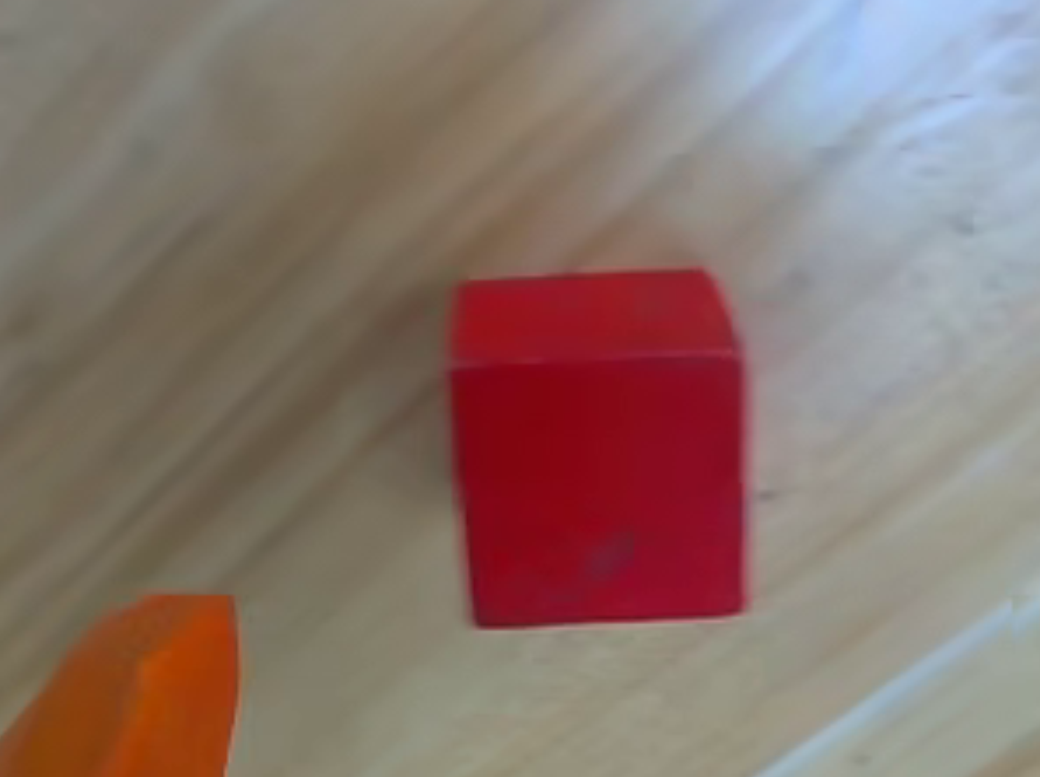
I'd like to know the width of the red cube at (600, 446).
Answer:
around 3.9 cm
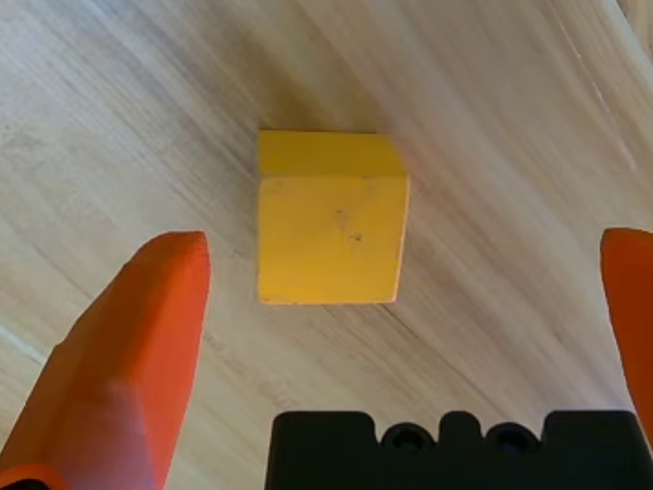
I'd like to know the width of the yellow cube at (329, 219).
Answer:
around 4.0 cm
